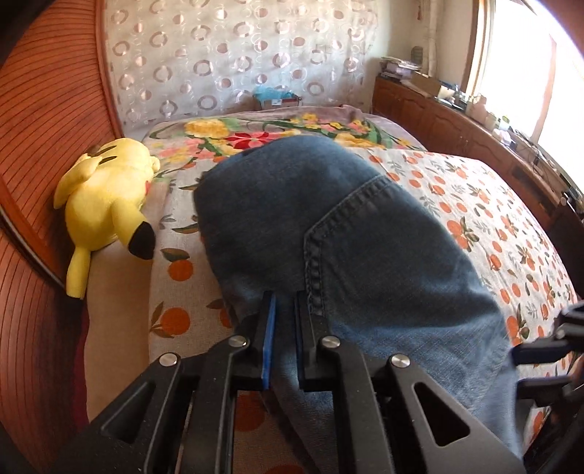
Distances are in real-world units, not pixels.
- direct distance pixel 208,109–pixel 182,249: 1863 millimetres.
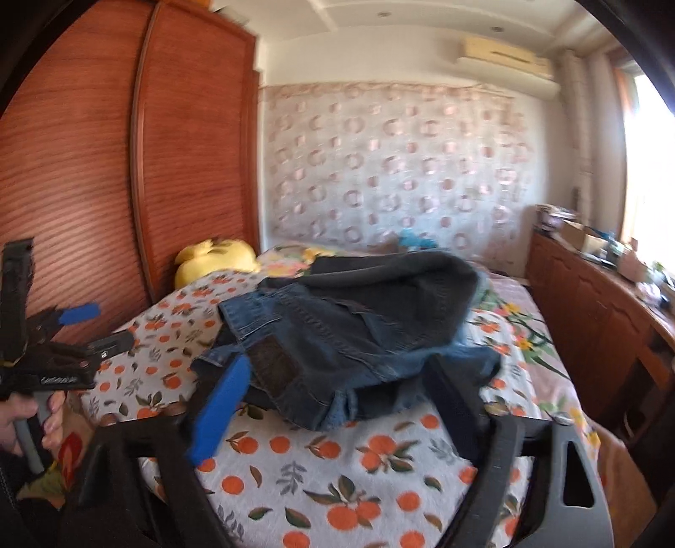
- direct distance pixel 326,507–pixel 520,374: 264 millimetres.
